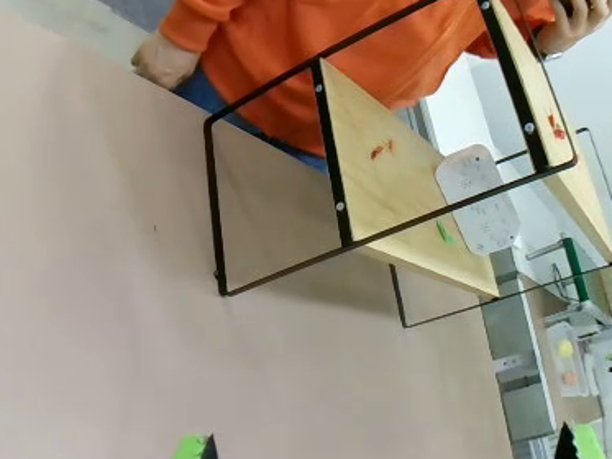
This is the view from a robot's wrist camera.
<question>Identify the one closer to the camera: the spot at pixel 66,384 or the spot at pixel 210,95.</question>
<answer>Looks like the spot at pixel 66,384.</answer>
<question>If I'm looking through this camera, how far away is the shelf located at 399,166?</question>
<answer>It's about 63.2 cm away.</answer>
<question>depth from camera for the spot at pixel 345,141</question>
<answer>Estimated at 54.2 cm.</answer>
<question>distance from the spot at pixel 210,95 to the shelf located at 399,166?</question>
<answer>They're about 26.4 cm apart.</answer>
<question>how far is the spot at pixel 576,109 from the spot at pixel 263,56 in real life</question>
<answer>Roughly 215.5 cm in a straight line.</answer>
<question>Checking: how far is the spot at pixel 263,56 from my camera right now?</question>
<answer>The camera is 68.7 cm from the spot at pixel 263,56.</answer>
